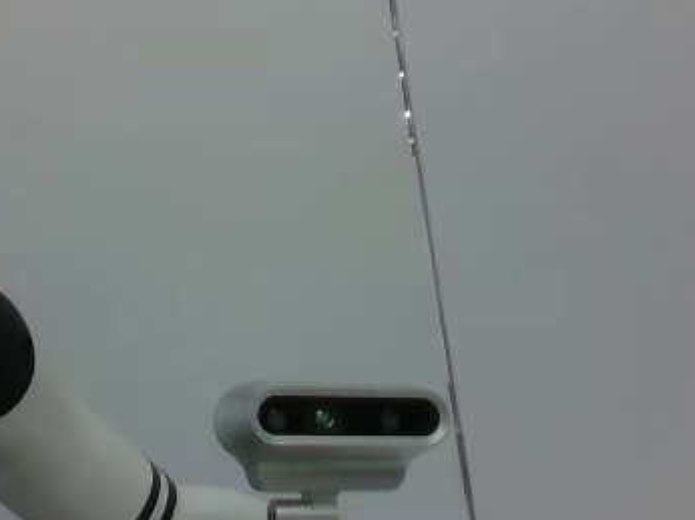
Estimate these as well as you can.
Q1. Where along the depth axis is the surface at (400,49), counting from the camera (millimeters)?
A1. 836mm

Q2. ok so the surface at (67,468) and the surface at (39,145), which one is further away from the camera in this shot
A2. the surface at (39,145)

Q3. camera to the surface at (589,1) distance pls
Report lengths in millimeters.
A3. 838mm

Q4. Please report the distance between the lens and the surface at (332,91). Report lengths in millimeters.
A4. 835mm

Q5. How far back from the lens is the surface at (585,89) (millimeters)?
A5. 839mm

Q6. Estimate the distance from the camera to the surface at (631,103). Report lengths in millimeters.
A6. 840mm

